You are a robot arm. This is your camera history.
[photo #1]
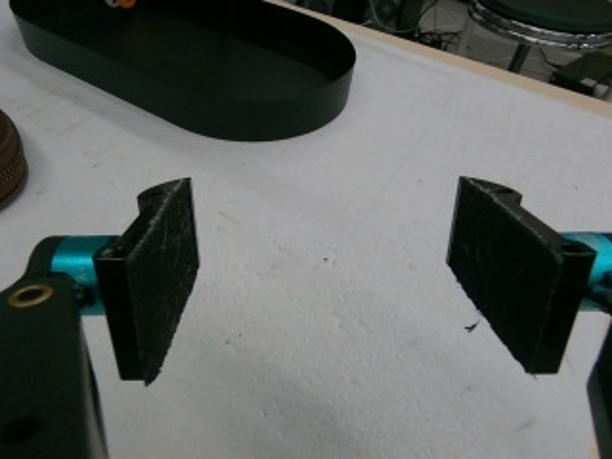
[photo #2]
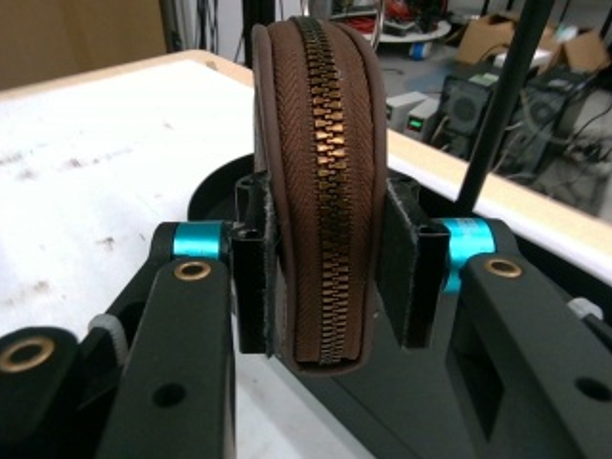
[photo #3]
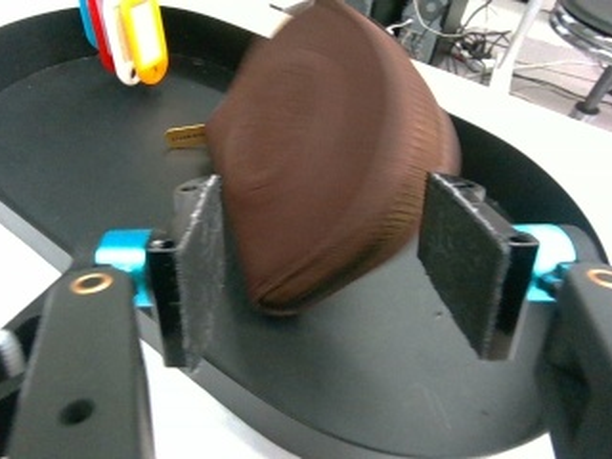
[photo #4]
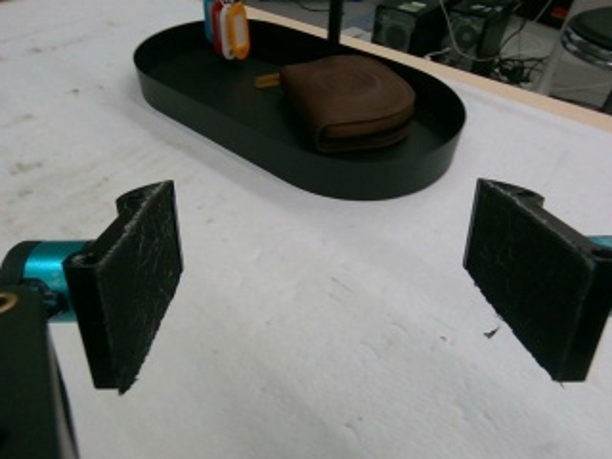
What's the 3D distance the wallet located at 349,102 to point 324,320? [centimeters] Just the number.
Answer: 17
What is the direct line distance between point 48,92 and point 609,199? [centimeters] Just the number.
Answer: 45
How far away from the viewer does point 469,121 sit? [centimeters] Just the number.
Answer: 34
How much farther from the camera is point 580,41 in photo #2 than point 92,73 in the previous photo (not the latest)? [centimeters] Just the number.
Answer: 178
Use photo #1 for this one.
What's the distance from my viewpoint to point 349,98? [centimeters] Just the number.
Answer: 31
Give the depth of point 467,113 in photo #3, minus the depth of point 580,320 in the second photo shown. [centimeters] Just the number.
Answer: 20
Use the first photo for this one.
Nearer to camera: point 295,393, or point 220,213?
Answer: point 295,393
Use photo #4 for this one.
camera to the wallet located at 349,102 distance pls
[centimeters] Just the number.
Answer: 30
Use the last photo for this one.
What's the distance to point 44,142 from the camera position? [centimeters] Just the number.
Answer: 31
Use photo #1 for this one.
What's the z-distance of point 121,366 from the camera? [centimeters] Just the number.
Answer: 8
